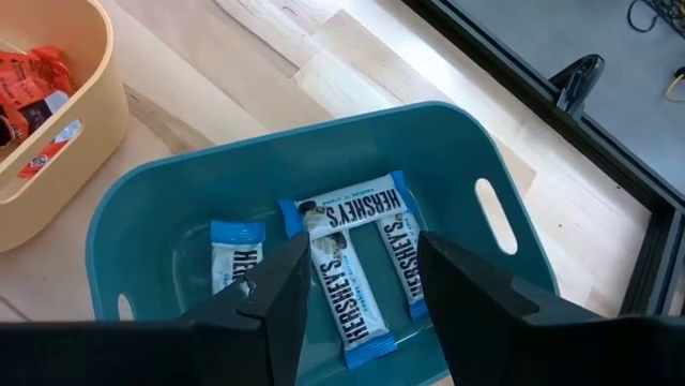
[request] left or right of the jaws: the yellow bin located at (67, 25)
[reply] left
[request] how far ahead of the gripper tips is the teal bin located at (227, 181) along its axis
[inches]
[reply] about 3.1 in
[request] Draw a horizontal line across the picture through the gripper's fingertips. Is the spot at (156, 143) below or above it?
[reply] above
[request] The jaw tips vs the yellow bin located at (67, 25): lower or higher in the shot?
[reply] lower
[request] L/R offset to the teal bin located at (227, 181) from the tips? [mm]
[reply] 70 mm to the left
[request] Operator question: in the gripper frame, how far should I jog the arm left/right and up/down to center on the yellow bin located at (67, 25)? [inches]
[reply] 6.2 in to the left; 2.9 in up
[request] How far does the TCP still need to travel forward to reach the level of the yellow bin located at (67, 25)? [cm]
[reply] about 10.9 cm
